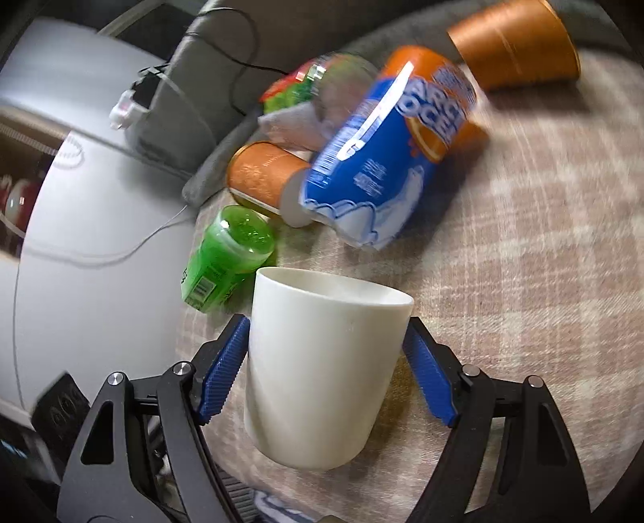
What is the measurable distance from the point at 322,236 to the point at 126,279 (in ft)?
1.47

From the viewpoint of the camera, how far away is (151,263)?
1.445ft

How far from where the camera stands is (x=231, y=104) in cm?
28.7

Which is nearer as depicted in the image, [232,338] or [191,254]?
[232,338]

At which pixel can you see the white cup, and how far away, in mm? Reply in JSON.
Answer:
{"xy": [322, 371], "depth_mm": 84}

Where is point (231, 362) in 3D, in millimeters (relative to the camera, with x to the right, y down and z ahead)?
(-37, 41, 91)

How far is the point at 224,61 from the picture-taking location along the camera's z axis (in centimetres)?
21.2

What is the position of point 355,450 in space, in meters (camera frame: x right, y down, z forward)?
(0.017, 0.096, 0.098)

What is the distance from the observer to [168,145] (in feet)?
1.23

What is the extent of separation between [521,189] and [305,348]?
141mm

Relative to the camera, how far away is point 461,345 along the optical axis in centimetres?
11.1

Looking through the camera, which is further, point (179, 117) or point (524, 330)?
point (179, 117)

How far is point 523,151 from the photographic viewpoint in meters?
0.10

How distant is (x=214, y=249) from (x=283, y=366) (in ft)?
0.51

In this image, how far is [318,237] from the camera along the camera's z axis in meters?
0.21

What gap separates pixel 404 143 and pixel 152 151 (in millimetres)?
494

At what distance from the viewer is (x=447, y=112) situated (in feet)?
0.35

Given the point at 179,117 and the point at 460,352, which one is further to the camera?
the point at 179,117
